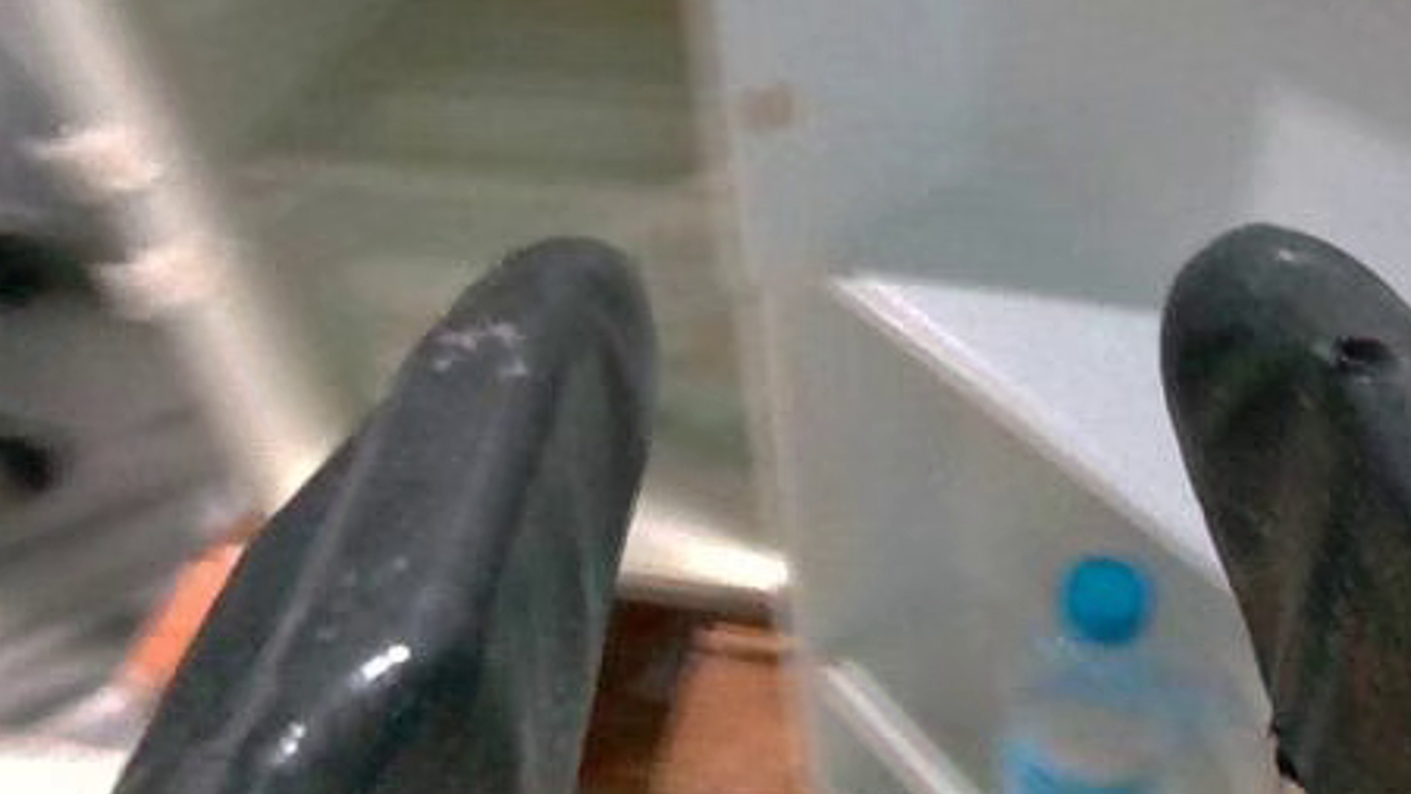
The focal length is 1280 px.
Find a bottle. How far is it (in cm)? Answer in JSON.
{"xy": [1089, 707], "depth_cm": 51.5}
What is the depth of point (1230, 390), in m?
0.09
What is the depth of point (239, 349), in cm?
74.2
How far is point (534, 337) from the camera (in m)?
0.08
